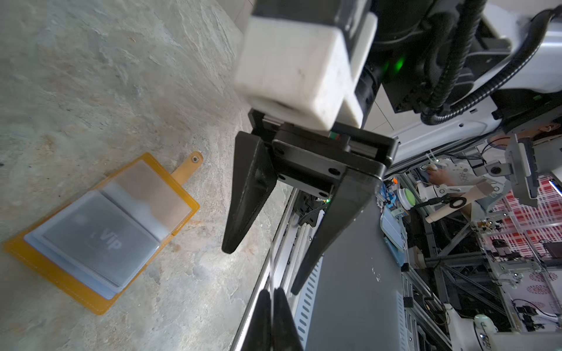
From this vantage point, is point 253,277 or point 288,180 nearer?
point 288,180

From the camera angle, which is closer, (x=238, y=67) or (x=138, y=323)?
(x=238, y=67)

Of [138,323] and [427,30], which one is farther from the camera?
[138,323]

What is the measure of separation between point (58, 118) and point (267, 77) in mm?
318

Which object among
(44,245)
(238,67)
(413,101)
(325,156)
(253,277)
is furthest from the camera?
(253,277)

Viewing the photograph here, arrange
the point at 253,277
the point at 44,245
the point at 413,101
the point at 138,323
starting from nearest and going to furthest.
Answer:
the point at 413,101
the point at 44,245
the point at 138,323
the point at 253,277

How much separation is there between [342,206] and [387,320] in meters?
0.601

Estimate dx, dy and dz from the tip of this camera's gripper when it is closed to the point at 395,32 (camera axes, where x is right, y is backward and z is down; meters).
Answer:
(0.077, -0.025, -0.139)

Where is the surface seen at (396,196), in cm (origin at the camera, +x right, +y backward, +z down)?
(51.9, -80.7, 3.8)

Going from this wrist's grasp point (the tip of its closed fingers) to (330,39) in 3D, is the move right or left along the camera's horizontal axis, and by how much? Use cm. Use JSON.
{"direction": "right", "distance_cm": 1.6}

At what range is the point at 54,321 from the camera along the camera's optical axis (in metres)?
0.183

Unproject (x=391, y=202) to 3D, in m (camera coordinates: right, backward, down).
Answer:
(0.491, -0.793, 0.060)

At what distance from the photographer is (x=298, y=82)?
0.181 ft

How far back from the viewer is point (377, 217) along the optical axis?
716 mm

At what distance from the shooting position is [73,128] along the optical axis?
245 millimetres

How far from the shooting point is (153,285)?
0.241m

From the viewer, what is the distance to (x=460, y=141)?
0.354 metres

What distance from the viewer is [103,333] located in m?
0.200

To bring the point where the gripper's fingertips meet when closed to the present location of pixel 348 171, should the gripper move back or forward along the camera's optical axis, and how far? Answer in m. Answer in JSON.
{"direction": "forward", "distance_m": 0.019}

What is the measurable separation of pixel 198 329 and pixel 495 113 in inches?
19.99

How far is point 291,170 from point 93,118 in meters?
0.281

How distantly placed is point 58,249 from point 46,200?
55 mm

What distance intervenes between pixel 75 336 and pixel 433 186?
1.565 m

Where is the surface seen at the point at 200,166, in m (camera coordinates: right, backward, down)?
(-0.121, -0.340, -0.032)

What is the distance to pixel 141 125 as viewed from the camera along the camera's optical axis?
0.982 feet

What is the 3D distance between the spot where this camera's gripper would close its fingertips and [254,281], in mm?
255

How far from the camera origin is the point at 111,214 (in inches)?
8.97
